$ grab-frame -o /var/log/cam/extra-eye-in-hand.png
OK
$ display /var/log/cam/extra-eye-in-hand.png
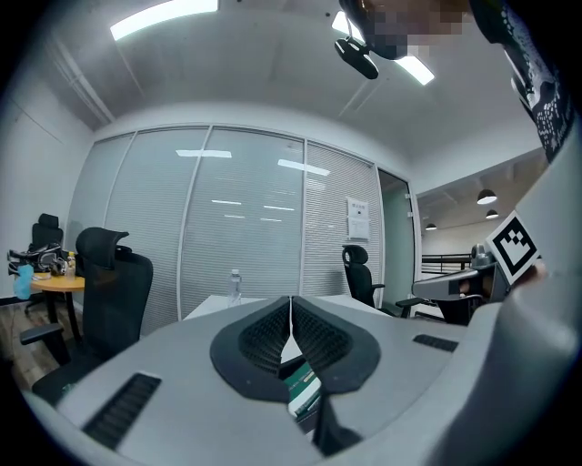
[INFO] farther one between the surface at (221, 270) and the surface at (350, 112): surface at (350, 112)
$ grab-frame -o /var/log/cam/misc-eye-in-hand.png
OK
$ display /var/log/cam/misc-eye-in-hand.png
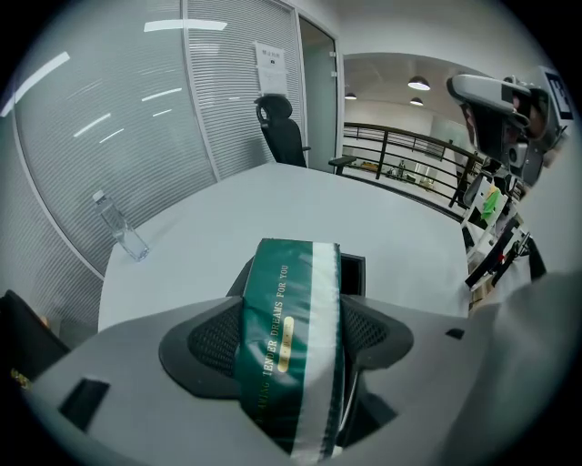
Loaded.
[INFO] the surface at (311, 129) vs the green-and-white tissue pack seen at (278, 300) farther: surface at (311, 129)
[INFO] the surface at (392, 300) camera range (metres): 0.19
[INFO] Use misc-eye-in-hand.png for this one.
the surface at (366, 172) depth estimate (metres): 2.34
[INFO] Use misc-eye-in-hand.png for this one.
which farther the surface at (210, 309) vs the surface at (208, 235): surface at (208, 235)
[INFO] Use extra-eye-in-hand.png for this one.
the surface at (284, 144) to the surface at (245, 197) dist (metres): 0.76
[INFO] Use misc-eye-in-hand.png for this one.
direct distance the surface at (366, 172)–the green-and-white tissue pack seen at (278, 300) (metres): 2.98
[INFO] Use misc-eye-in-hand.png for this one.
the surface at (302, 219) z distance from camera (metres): 0.37
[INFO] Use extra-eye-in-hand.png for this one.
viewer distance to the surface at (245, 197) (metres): 1.19
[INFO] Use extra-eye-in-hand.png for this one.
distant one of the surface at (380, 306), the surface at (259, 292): surface at (380, 306)
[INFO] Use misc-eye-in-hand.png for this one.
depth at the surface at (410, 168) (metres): 1.87
